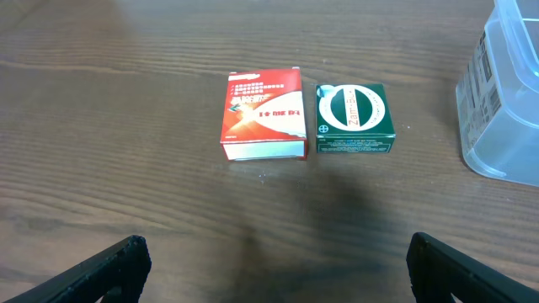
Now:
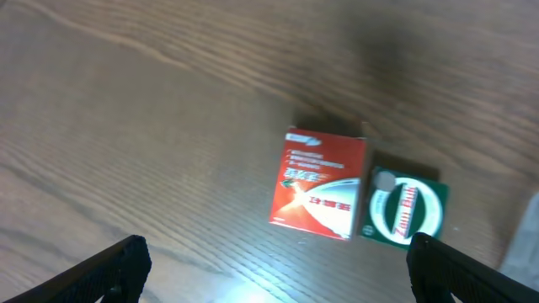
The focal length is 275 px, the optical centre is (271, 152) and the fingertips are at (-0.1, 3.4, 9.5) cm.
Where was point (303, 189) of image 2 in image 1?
[250, 108]
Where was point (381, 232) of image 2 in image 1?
[337, 127]
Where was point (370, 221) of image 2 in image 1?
[323, 121]
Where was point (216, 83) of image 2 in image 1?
[163, 77]
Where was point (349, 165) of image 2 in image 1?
[289, 83]
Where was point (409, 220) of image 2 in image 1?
[358, 112]
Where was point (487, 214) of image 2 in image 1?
[427, 110]
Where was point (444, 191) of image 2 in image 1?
[379, 89]
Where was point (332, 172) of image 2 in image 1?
[275, 91]
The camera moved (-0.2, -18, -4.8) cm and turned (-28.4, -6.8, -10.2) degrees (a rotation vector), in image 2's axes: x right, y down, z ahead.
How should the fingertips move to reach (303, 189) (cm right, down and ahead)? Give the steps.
Same point in image 1: (250, 108)
Lens distortion: small
With the camera's turn undone = (250, 108) rotated by (28.4, 6.8, 10.2) degrees = (307, -59)
Parallax in y = -59 − 189 = -248 px
Pixels from centre = -59 − 152 = -211 px
Depth = (focal length × move down − pixels from centre × move ahead) ÷ parallax = (275 × (-18) − (-211) × (-4.8)) ÷ (-248) = (-4950 − 1012.8) ÷ (-248) = -5962.8 ÷ (-248) = 24.0 cm
Right of the camera = (x − centre x) × depth ÷ focal length = (303 − 271) × 24.0 ÷ 275 = 2.8 cm
Down from the camera = (y − centre y) × depth ÷ focal length = (189 − 152) × 24.0 ÷ 275 = 3.2 cm
Offset = (right, down, depth) − fingertips = (2.8, 3.2, 24.0) − (-0.1, 3.4, 9.5) = (2.9, -0.2, 14.5) cm
Would closing now pinch that exact spot? no
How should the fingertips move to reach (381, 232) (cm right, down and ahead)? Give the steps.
Same point in image 1: (337, 127)
Lens distortion: small
With the camera's turn undone = (337, 127) rotated by (28.4, 6.8, 10.2) degrees = (408, -15)
Parallax in y = -15 − 232 = -247 px
Pixels from centre = -15 − 152 = -167 px
Depth = (focal length × move down − pixels from centre × move ahead) ÷ parallax = (275 × (-18) − (-167) × (-4.8)) ÷ (-247) = (-4950 − 801.6) ÷ (-247) = -5751.6 ÷ (-247) = 23.3 cm
Right of the camera = (x − centre x) × depth ÷ focal length = (381 − 271) × 23.3 ÷ 275 = 9.3 cm
Down from the camera = (y − centre y) × depth ÷ focal length = (232 − 152) × 23.3 ÷ 275 = 6.8 cm
Offset = (right, down, depth) − fingertips = (9.3, 6.8, 23.3) − (-0.1, 3.4, 9.5) = (9.4, 3.4, 13.8) cm
Would closing now pinch that exact spot? no
